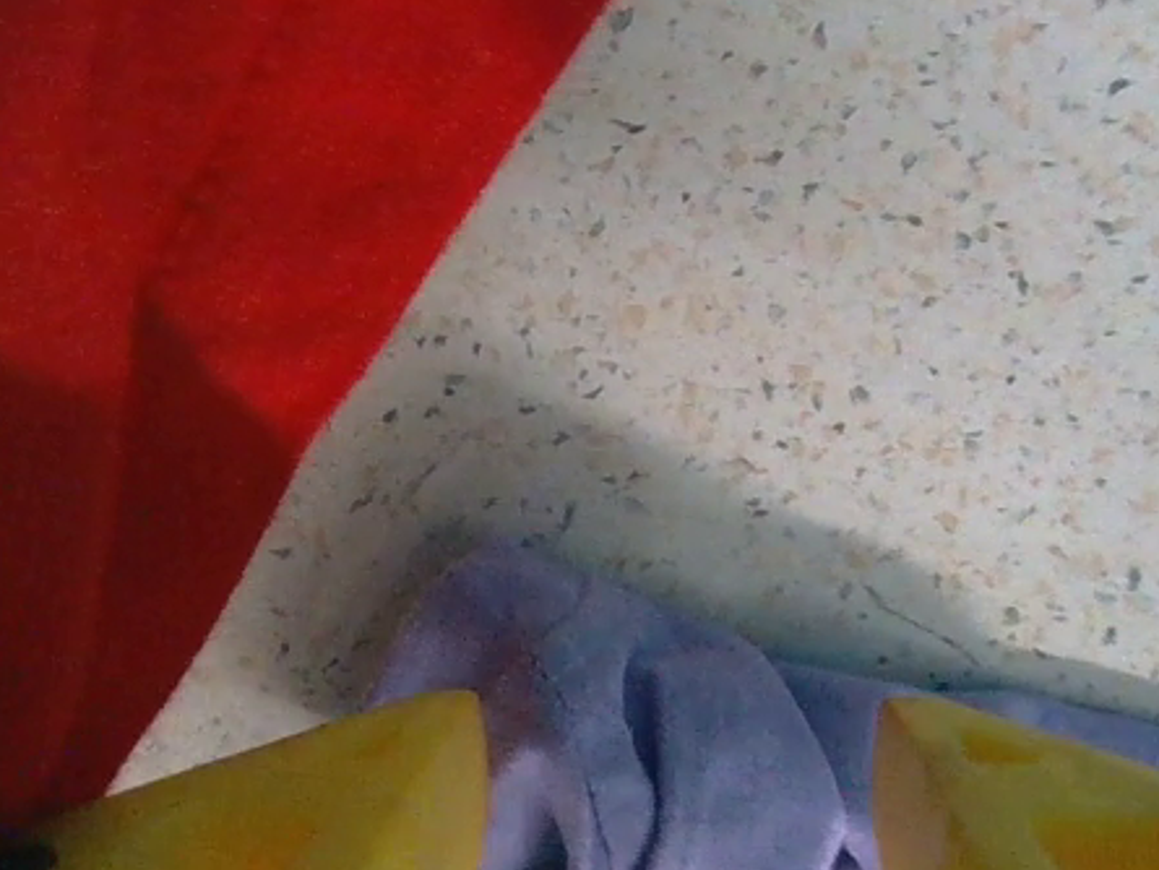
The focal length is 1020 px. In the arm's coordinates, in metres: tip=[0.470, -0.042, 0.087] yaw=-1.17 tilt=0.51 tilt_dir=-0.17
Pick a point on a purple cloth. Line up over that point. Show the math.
Purple cloth: at (678, 837)
Spot straight below the gripper: (593, 633)
Offset right in the image ≈ 0.008 m
Offset up in the image ≈ -0.021 m
Image right, in the arm's axes = (cos(yaw), sin(yaw)) = (cos(-1.17), sin(-1.17)) = (0.390, -0.921)
Image up, in the arm's axes = (-sin(yaw), cos(yaw)) = (0.921, 0.390)
Move = offset right * image right + offset up * image up = 0.008 * (0.390, -0.921) + (-0.021) * (0.921, 0.390) = (-0.016, -0.016) m
Goal = tip + move = (0.470, -0.042) + (-0.016, -0.016) = (0.454, -0.058) m
Length of the move = sqrt((-0.016)^2 + (-0.016)^2) = 0.023 m
Lined up before the move (within 0.02 m)? 0.023 >= 0.02, so no
